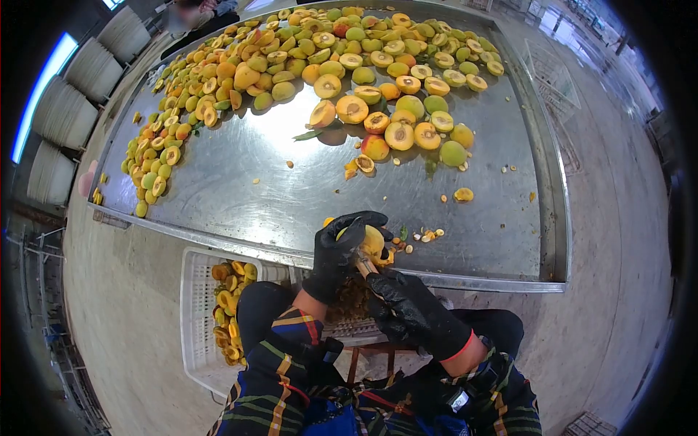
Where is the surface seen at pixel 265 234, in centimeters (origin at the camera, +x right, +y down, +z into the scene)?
(-17.3, 1.8, 45.7)

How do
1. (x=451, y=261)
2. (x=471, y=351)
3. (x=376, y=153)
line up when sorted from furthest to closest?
(x=376, y=153), (x=451, y=261), (x=471, y=351)

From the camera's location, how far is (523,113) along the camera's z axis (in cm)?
43.3

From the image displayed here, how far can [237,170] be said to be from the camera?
0.51m

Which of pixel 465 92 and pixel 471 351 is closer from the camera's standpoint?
pixel 471 351

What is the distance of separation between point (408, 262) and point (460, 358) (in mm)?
214

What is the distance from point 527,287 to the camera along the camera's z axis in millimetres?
311

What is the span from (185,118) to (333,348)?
915 mm

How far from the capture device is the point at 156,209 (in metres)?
0.54

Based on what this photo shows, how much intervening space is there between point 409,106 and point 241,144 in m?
0.43

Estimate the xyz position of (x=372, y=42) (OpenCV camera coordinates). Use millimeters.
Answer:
(74, -534, 486)

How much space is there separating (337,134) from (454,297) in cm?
67.5

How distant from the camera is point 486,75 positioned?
0.48 meters

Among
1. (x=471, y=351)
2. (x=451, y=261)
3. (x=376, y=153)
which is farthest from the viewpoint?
(x=376, y=153)

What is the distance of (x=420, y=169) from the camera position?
0.44 m

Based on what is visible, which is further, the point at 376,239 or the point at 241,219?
the point at 241,219

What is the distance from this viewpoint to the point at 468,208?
0.41 metres

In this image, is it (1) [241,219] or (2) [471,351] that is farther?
(1) [241,219]

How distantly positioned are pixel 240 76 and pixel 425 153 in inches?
21.18

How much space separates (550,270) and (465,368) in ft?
1.20

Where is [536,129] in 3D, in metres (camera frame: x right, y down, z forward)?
(0.543, -0.275, 0.417)

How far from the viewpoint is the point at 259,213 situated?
46.8 centimetres

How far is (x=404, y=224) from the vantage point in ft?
1.39
